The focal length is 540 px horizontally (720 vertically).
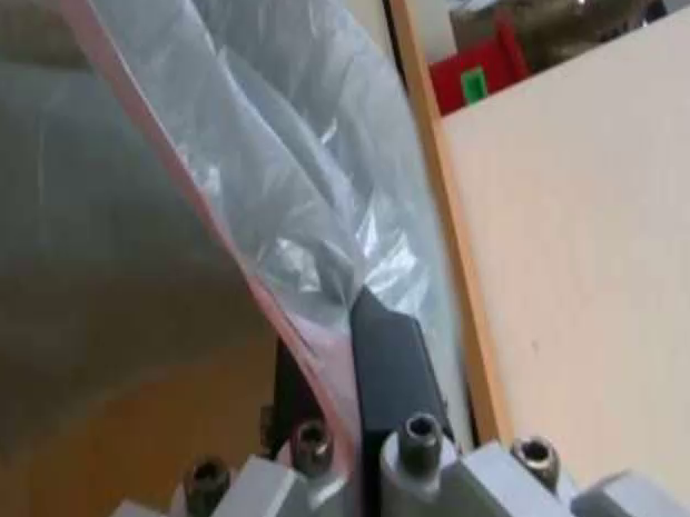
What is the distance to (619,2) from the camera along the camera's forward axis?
3.584 feet

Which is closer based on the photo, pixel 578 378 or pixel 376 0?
pixel 376 0

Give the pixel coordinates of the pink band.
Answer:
[323,371]

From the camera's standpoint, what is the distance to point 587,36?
113.3cm

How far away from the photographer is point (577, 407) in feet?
2.213

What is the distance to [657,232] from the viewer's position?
2.255 ft

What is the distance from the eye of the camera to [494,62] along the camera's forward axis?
97.5cm

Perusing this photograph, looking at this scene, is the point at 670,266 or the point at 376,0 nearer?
the point at 376,0

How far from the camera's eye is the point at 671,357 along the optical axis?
65.4cm

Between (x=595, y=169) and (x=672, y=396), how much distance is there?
0.225 meters

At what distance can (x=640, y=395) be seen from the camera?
0.656 metres

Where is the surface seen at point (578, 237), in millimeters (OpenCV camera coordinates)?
(294, -21, 717)

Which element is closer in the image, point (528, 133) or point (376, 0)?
point (376, 0)

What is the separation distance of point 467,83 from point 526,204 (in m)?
0.295

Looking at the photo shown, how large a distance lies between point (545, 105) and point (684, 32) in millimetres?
175

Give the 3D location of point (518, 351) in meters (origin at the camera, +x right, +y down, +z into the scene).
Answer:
(0.217, 0.088, 0.710)

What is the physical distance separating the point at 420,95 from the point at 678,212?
43.0 cm

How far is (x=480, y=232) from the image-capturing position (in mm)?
755
